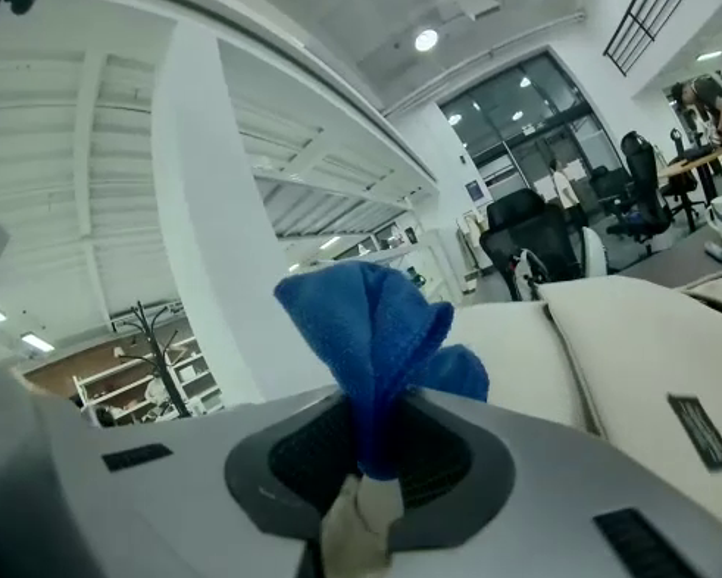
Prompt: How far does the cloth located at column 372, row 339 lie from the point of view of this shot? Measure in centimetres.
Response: 9.4

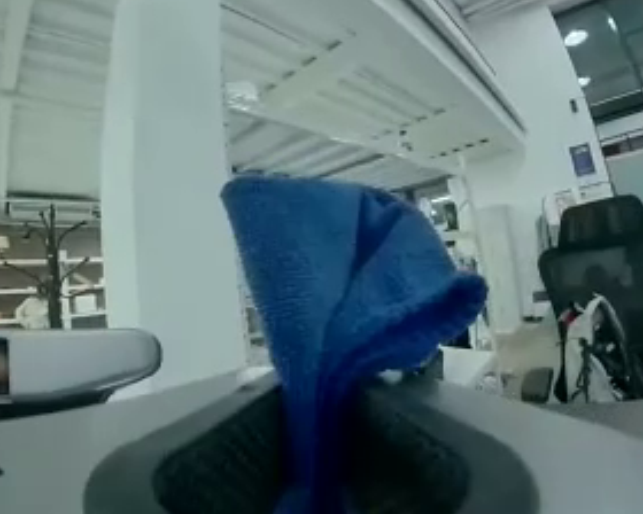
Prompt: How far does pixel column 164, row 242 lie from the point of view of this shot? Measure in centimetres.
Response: 61.7

